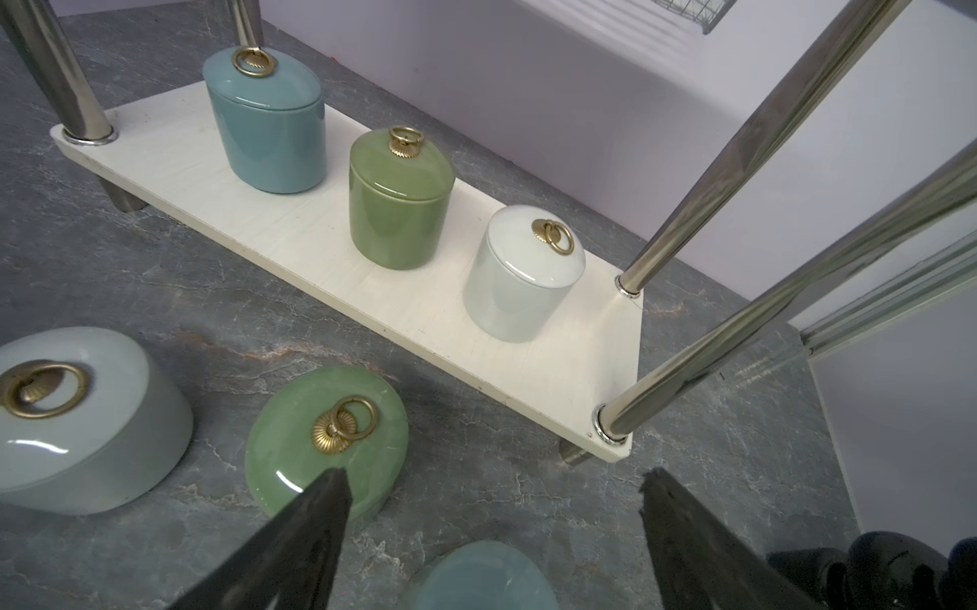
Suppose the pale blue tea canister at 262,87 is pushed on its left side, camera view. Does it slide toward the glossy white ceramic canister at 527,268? yes
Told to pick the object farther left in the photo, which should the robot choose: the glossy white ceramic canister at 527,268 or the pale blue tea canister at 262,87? the pale blue tea canister
